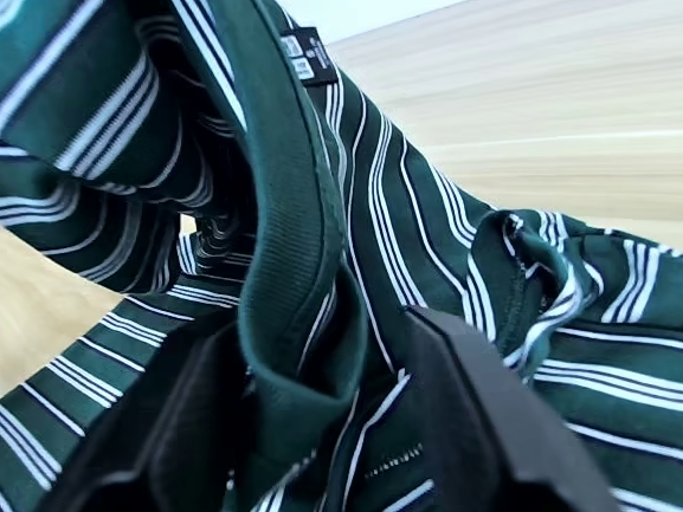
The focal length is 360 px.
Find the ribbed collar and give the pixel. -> (305, 270)
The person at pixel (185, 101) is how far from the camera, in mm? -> I'd need a view that shows the person, and this one doesn't.
